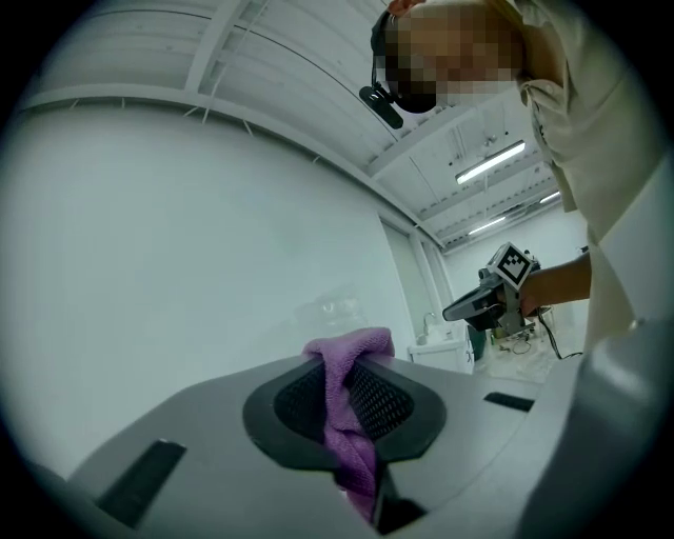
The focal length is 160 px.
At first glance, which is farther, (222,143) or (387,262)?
(387,262)

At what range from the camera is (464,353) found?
1070mm

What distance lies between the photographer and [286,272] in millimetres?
799

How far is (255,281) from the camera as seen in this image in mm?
671

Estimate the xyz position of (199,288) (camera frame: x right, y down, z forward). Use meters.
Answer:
(-0.529, 0.072, 0.502)

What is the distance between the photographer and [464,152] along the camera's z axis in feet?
5.68

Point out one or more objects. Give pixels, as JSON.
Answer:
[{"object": "cloth", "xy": [354, 421]}]

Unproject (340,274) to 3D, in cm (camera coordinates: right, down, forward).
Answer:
(3.1, 2.6, 106.9)

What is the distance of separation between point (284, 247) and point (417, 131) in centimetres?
196.7

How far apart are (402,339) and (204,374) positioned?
4.864 ft

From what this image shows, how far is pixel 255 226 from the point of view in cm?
75.3

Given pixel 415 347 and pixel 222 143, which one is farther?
pixel 415 347

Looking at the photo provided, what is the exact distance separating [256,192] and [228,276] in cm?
53.1

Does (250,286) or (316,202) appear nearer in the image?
(250,286)

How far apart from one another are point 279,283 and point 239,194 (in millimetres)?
541

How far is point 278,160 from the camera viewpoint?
40.18 inches

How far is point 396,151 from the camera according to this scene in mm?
1571

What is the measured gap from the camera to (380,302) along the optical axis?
1.30m
